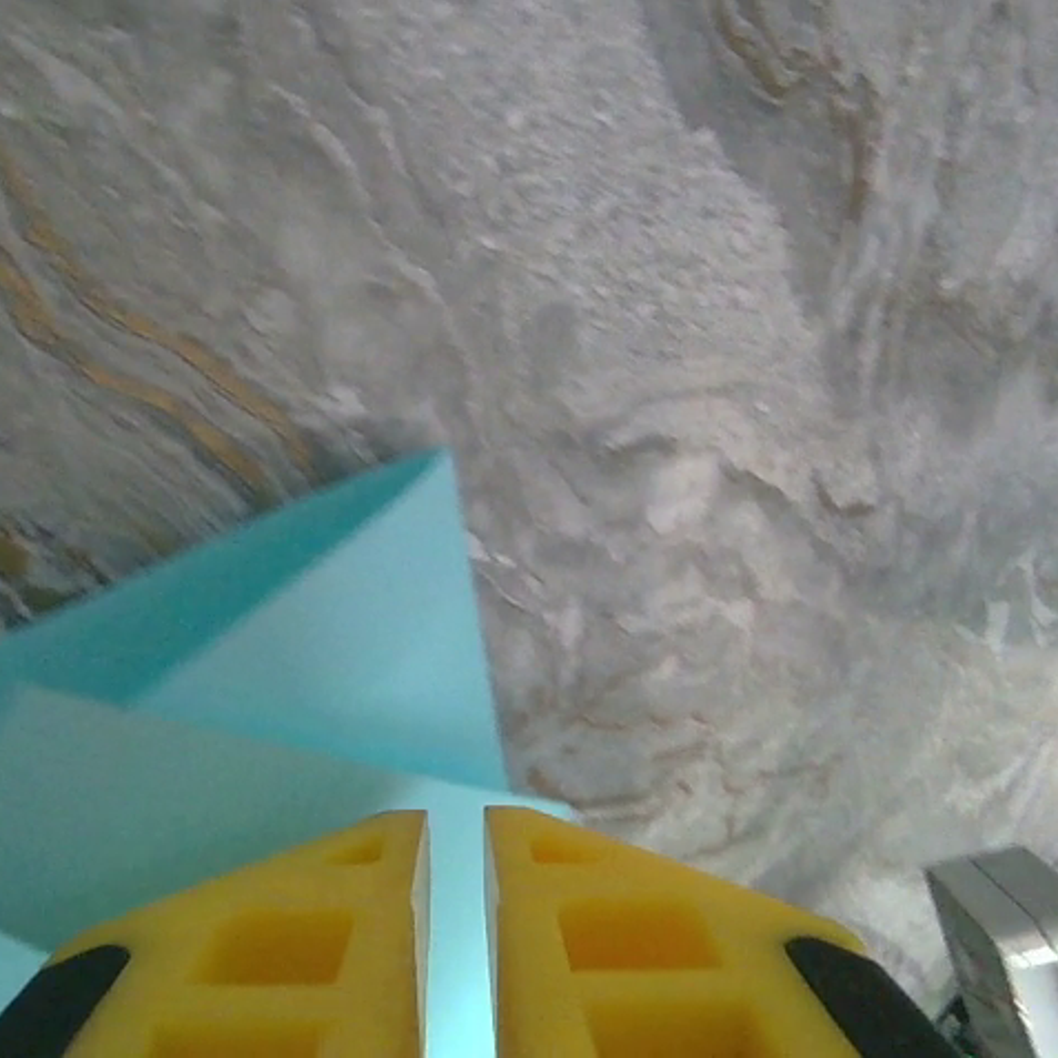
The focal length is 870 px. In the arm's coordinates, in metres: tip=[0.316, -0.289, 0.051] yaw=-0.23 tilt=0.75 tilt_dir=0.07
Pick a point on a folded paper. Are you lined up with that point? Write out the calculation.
Folded paper: at (229, 726)
Going straight down, the gripper lands at: (307, 756)
Offset right in the image ≈ -0.010 m
Offset up in the image ≈ 0.007 m
Image right, in the arm's axes = (cos(yaw), sin(yaw)) = (cos(-0.23), sin(-0.23)) = (0.974, -0.228)
Image up, in the arm's axes = (-sin(yaw), cos(yaw)) = (0.228, 0.974)
Move = offset right × image right + offset up × image up = -0.010 × (0.974, -0.228) + 0.007 × (0.228, 0.974) = (-0.008, 0.009) m
Target = tip + move = (0.316, -0.289) + (-0.008, 0.009) = (0.308, -0.280) m
Length of the move = √((-0.008)² + 0.009²) = 0.012 m
Lined up (within 0.02 m)? 0.012 < 0.02, so yes
